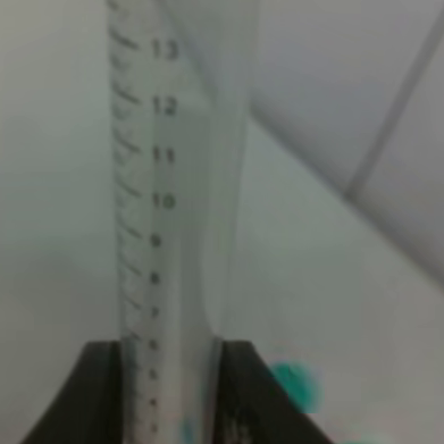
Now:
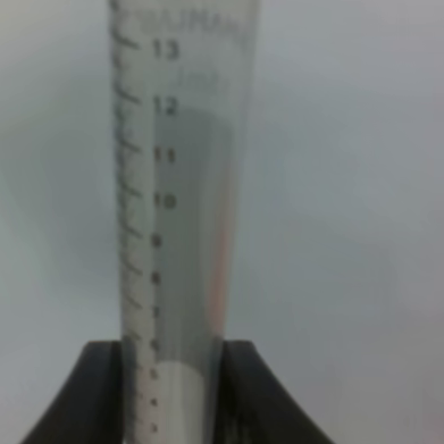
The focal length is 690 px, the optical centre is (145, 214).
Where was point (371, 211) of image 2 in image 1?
out of view
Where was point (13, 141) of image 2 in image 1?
out of view
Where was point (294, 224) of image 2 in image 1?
out of view
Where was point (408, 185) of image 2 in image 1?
out of view
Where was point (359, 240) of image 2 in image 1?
out of view
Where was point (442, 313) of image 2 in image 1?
out of view
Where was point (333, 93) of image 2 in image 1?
out of view
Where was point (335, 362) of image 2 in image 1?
out of view
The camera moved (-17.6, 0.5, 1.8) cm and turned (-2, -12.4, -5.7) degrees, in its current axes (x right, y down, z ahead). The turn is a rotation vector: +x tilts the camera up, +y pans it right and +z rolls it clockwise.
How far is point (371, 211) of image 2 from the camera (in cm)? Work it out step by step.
Same point in image 1: out of view, so can't triangulate
Depth ~ 40.1 cm
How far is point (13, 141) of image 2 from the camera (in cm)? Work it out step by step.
Same point in image 1: out of view, so can't triangulate
Depth ~ 42.2 cm
